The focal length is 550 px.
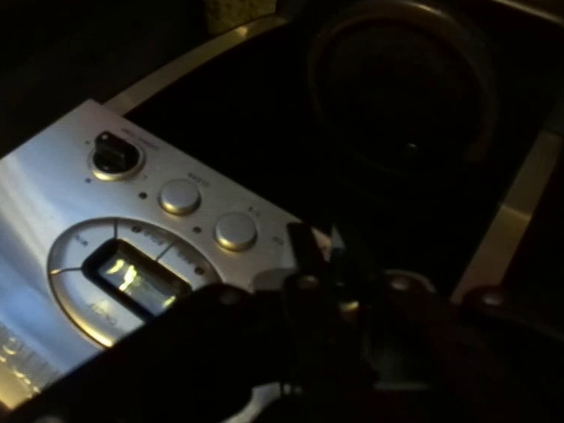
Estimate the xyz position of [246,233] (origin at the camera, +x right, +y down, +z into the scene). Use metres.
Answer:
(-0.012, 0.007, 0.187)

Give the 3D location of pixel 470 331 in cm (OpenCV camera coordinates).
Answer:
(3.5, 2.2, 10.8)

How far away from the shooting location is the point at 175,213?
0.193 m

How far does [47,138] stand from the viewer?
0.207 m

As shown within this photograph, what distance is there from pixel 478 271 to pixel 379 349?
127 mm

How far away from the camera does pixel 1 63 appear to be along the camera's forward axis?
0.381 meters

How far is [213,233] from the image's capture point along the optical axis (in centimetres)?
18.9

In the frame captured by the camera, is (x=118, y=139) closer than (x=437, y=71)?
Yes

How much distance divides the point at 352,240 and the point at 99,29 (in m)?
0.335

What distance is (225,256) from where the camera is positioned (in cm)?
18.5

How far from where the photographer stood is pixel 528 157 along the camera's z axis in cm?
30.5

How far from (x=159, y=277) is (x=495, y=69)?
0.766 feet

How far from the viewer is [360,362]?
97 millimetres

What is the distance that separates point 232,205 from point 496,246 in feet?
0.419

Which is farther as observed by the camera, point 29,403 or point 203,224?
point 203,224

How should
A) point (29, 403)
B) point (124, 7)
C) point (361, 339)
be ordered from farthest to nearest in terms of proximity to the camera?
point (124, 7), point (361, 339), point (29, 403)

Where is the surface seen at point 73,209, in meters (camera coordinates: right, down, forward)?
(-0.075, -0.001, 0.191)

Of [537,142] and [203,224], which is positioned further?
[537,142]

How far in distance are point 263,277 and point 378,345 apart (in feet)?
0.178

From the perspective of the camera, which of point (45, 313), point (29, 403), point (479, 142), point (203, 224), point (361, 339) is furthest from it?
point (479, 142)

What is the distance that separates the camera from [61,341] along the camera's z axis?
166 mm

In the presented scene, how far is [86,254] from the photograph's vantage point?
18.2cm

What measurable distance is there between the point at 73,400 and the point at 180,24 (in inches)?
16.31
